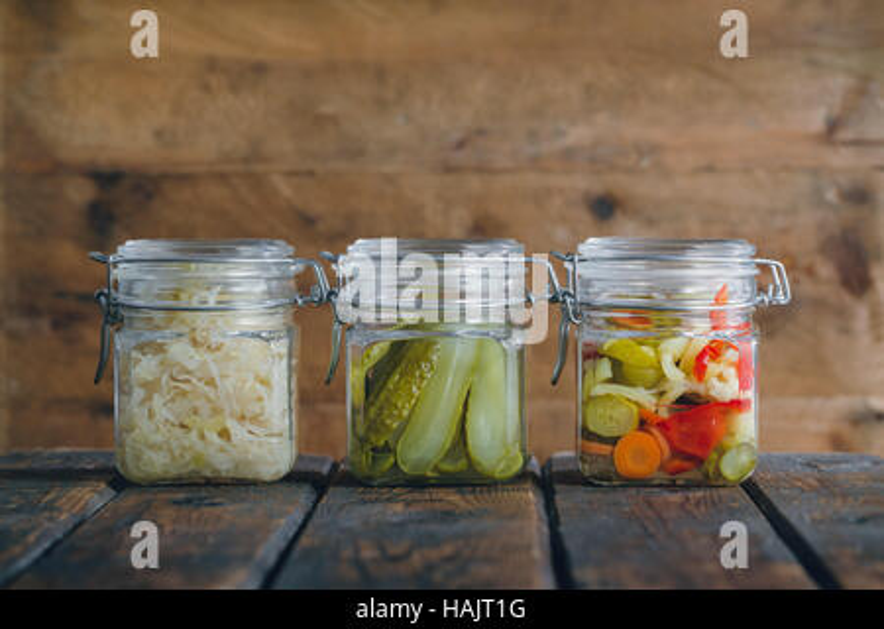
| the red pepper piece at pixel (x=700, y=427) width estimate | 2.4 centimeters. |
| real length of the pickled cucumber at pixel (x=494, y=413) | 6.9 centimeters. |
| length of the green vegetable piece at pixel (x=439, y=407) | 7.2 centimeters. |
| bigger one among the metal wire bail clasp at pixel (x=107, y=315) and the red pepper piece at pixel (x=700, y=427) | The metal wire bail clasp. |
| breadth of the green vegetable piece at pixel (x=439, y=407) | 2.2 centimeters. |
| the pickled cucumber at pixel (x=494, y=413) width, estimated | 2.6 centimeters. |
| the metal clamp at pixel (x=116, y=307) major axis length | 11.9 centimeters. |
